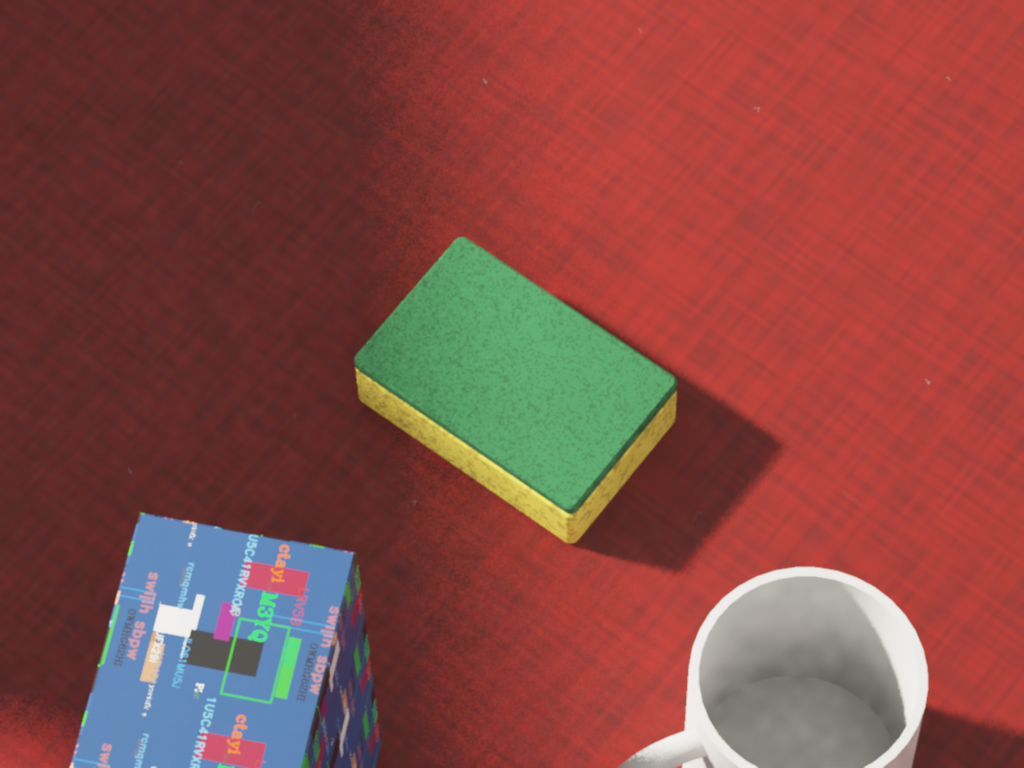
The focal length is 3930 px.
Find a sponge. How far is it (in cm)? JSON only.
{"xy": [516, 389], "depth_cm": 138.3}
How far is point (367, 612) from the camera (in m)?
1.38
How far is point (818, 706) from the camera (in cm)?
136.0
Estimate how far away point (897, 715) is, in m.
1.33
